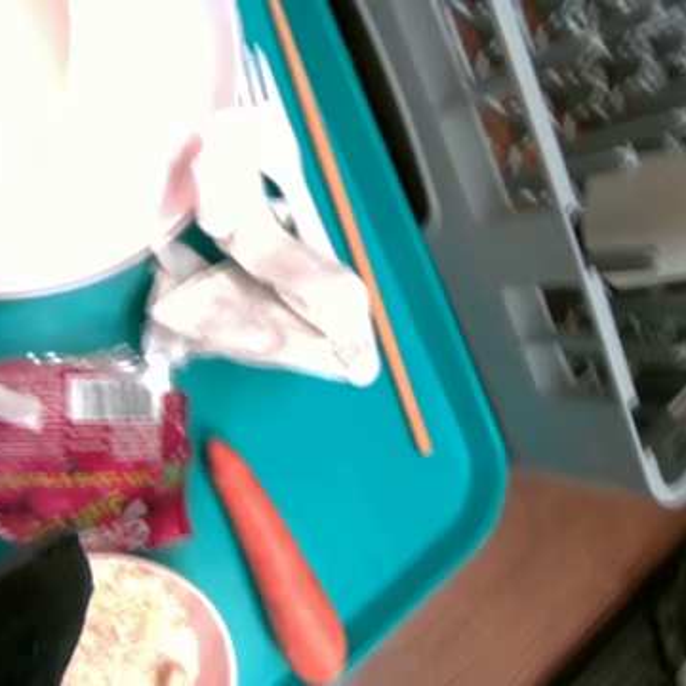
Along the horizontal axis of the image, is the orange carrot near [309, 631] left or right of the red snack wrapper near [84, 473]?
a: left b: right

b

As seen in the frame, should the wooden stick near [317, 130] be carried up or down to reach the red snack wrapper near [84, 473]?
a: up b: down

b

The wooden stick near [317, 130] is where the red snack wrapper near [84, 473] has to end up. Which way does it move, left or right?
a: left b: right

b

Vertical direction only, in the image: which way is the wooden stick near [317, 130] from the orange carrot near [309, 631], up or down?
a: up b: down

a

